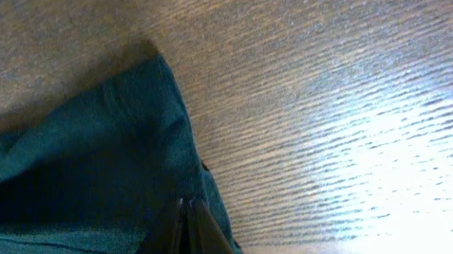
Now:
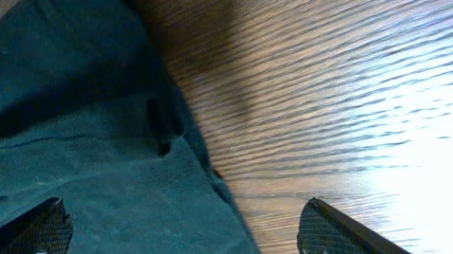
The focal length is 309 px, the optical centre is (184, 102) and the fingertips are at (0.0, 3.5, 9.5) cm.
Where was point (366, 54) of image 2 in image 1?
[356, 146]
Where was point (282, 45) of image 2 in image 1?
[290, 137]
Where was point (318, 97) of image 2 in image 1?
[318, 178]
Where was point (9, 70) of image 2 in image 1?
[54, 145]
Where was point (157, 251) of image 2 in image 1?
out of view
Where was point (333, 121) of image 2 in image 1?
[330, 198]
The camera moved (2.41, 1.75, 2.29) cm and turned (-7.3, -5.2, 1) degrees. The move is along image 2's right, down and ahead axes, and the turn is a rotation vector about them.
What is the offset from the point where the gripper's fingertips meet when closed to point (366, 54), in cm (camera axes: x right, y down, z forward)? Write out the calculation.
In image 1: (356, 146)
Lens distortion: small
With the camera's turn undone = (356, 146) rotated by (7.3, 5.2, -1) degrees = (393, 104)
Disparity in y = 104 - 54 = 50 px
Pixels from centre = 104 - 102 = 2 px
Depth = (focal length * move down - pixels from centre * move ahead) / disparity = (309 * 1.75 - 2 * 2.29) / 50 = (540.75 - 4.58) / 50 = 536.17 / 50 = 10.7 cm
Right of the camera = (x - centre x) * depth / focal length = (366 - 184) * 10.7 / 309 = 6.3 cm
Down from the camera = (y - centre y) * depth / focal length = (54 - 102) * 10.7 / 309 = -1.7 cm
Offset = (right, down, depth) - fingertips = (6.3, -1.7, 10.7) - (0.0, 3.5, 9.5) = (6.3, -5.2, 1.2) cm
If I closed now, would that point be between the fingertips? no
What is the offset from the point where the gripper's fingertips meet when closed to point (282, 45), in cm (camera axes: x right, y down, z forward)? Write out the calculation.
In image 1: (290, 137)
Lens distortion: small
With the camera's turn undone = (290, 137) rotated by (7.3, 5.2, -1) degrees = (322, 96)
Disparity in y = 96 - 45 = 51 px
Pixels from centre = 96 - 102 = -6 px
Depth = (focal length * move down - pixels from centre * move ahead) / disparity = (309 * 1.75 - (-6) * 2.29) / 51 = (540.75 - (-13.74)) / 51 = 554.49 / 51 = 10.9 cm
Right of the camera = (x - centre x) * depth / focal length = (282 - 184) * 10.9 / 309 = 3.5 cm
Down from the camera = (y - centre y) * depth / focal length = (45 - 102) * 10.9 / 309 = -2.0 cm
Offset = (right, down, depth) - fingertips = (3.5, -2.0, 10.9) - (0.0, 3.5, 9.5) = (3.5, -5.5, 1.4) cm
If I closed now, would that point be between the fingertips? no
